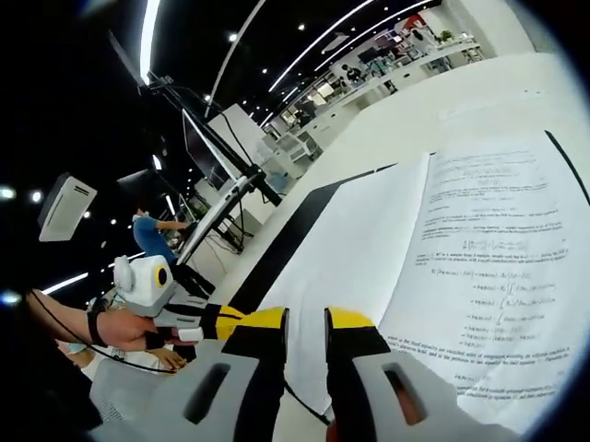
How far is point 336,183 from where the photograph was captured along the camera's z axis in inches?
15.07

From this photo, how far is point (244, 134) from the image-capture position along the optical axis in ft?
13.399

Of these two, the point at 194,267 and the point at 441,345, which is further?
the point at 194,267

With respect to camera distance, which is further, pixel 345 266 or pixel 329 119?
pixel 329 119

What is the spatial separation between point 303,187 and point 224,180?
22.0 cm

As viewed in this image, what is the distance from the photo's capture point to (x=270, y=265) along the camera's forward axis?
0.323 meters

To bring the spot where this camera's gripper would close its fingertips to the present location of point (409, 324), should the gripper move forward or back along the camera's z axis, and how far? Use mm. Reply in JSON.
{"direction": "back", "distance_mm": 24}

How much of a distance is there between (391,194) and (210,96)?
4223 millimetres

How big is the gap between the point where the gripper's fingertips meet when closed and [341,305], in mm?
45

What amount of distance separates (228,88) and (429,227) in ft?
16.188

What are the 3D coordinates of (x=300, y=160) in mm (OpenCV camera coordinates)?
(-43, -1121, 3230)

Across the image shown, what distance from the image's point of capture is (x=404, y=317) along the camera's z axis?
0.108 metres

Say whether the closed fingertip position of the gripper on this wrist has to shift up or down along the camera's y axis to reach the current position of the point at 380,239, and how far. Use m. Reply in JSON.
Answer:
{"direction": "up", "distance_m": 0.048}

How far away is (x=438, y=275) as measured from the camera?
0.360 feet

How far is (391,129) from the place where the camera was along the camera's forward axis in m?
0.394

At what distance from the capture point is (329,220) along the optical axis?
293mm

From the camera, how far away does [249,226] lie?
189.5 centimetres

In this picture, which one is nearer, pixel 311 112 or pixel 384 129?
pixel 384 129

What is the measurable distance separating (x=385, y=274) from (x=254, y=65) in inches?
194.17

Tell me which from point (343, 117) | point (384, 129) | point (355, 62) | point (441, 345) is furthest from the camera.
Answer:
point (355, 62)

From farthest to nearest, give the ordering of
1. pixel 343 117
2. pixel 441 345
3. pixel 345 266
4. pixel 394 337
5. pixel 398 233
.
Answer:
pixel 343 117
pixel 345 266
pixel 398 233
pixel 394 337
pixel 441 345

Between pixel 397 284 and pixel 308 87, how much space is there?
232.72 inches

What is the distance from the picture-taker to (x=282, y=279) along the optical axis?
0.860 ft

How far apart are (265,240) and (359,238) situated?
0.862 feet

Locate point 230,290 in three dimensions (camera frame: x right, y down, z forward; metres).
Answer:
(-0.147, 0.134, 0.367)

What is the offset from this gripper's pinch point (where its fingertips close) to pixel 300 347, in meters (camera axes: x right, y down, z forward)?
(-0.006, 0.048, 0.025)

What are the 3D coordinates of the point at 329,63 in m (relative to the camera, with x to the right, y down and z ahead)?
(0.780, -4.691, 4.168)
